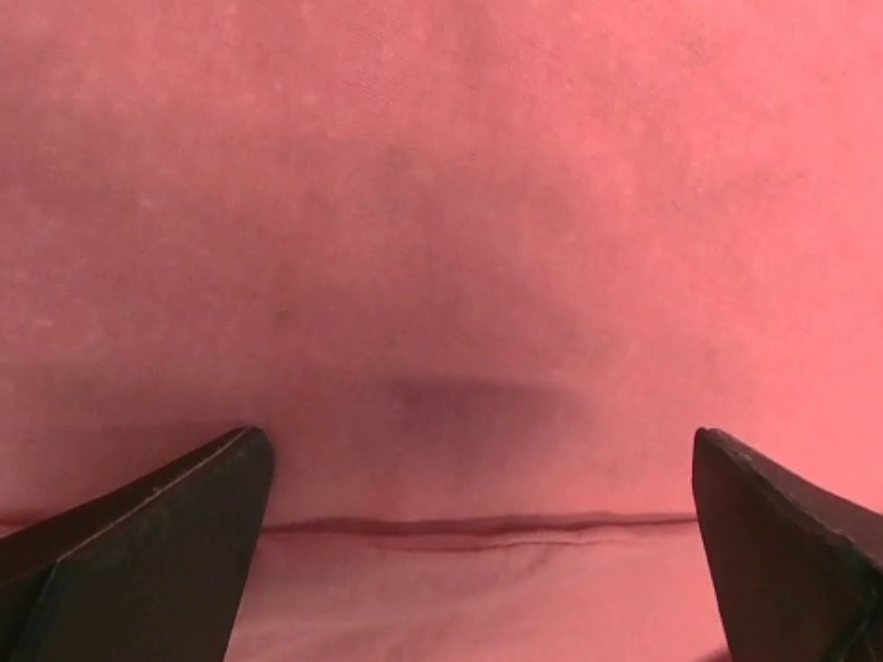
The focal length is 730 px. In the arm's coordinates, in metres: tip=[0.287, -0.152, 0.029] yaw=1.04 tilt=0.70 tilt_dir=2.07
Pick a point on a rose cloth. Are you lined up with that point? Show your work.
Rose cloth: pixel (468, 244)
Where the gripper would land if it went straight down: (444, 410)
Gap right in the image ~ 0.006 m
Gap up in the image ~ 0.037 m
Image right, in the arm's axes = (cos(yaw), sin(yaw)) = (cos(1.04), sin(1.04)) = (0.506, 0.862)
Image up, in the arm's axes = (-sin(yaw), cos(yaw)) = (-0.862, 0.506)
Move = gap right * image right + gap up * image up = 0.006 * (0.506, 0.862) + 0.037 * (-0.862, 0.506) = (-0.029, 0.024) m
Target = tip + move = (0.287, -0.152) + (-0.029, 0.024) = (0.258, -0.128) m
Distance to move = sqrt((-0.029)**2 + 0.024**2) = 0.038 m
Lined up (within 0.02 m)? 0.038 >= 0.02, so no
